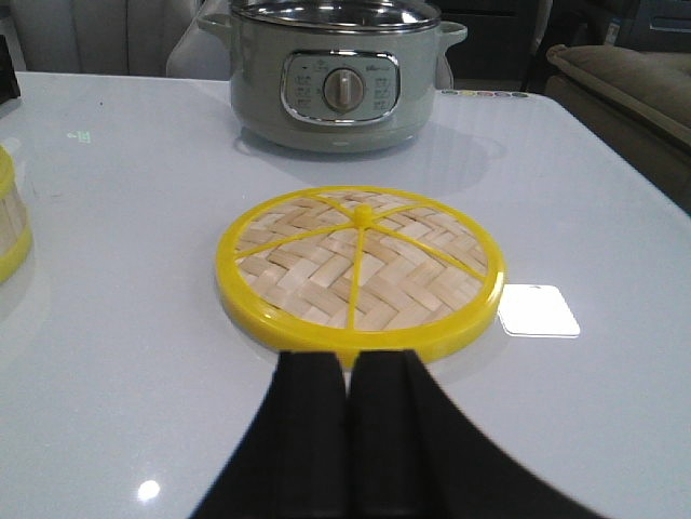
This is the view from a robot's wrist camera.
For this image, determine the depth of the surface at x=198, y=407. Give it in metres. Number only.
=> 0.300
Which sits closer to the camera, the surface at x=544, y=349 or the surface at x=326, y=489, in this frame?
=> surface at x=326, y=489
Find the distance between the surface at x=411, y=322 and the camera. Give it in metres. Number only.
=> 0.336
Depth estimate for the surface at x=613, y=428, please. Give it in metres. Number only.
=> 0.304
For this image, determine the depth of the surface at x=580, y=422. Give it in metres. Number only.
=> 0.306
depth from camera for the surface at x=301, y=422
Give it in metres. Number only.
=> 0.087
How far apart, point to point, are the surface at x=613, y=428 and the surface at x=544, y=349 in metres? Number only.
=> 0.065
